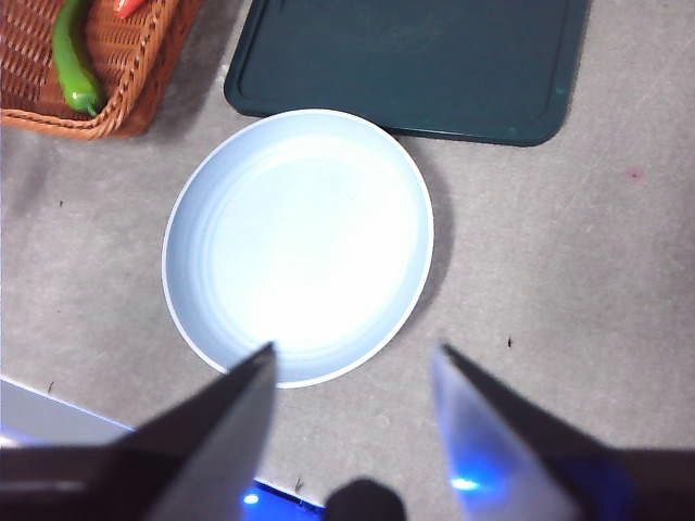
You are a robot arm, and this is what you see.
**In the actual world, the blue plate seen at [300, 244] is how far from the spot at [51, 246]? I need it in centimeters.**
22.9

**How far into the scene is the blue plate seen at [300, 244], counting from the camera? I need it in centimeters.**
36.1

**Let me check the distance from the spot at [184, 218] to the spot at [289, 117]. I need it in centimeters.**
11.2

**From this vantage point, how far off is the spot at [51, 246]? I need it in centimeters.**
42.3

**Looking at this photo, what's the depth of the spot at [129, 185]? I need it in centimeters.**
41.7

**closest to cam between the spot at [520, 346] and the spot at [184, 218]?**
spot at [520, 346]

